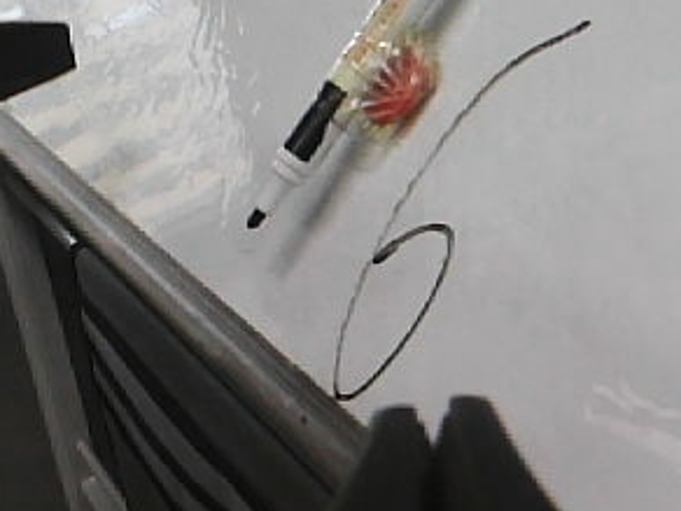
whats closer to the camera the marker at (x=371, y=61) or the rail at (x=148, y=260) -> the marker
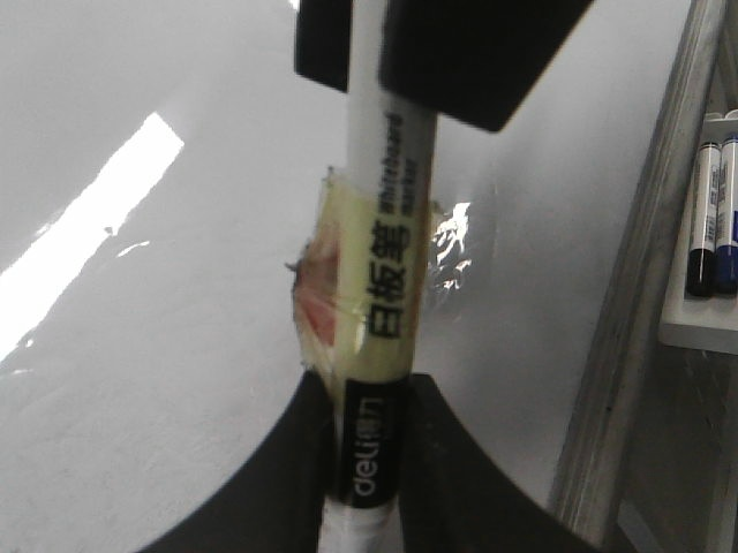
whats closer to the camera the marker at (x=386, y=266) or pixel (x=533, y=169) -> the marker at (x=386, y=266)
